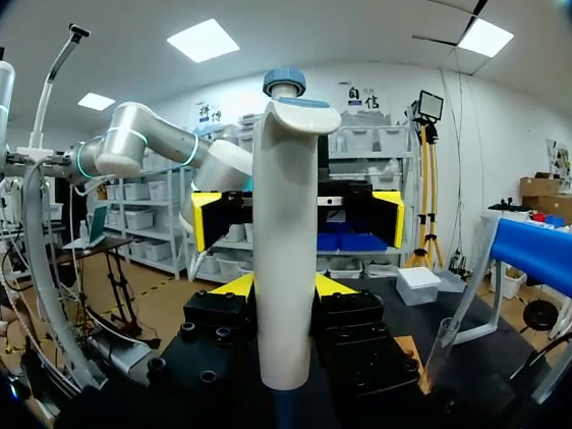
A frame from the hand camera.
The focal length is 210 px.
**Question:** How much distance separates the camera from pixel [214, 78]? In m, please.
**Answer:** Roughly 2.419 meters.

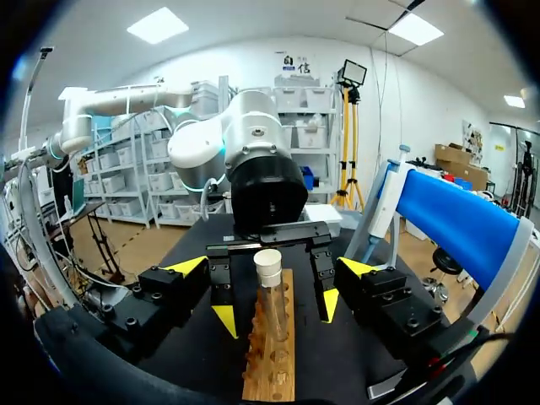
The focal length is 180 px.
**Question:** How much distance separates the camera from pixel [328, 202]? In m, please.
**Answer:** Roughly 2.279 meters.

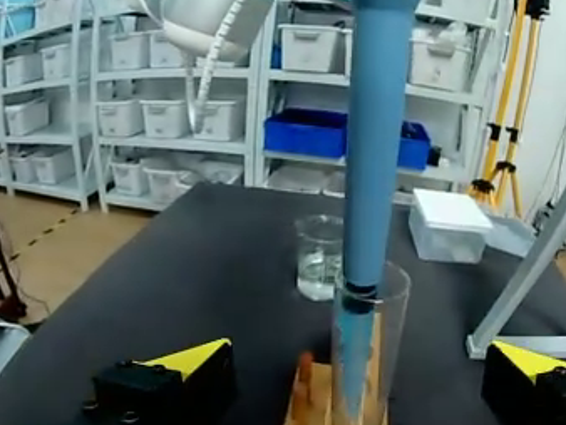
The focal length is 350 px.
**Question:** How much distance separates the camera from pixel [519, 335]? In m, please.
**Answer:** Roughly 0.322 meters.

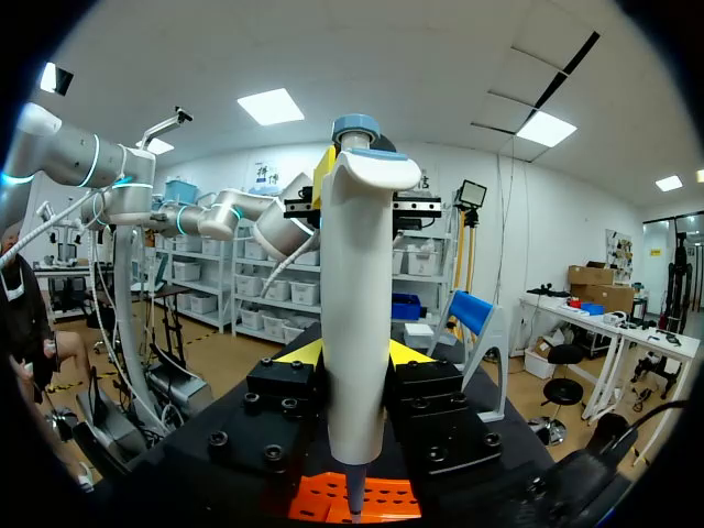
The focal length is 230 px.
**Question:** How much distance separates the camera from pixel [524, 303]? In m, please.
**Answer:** Roughly 2.128 meters.

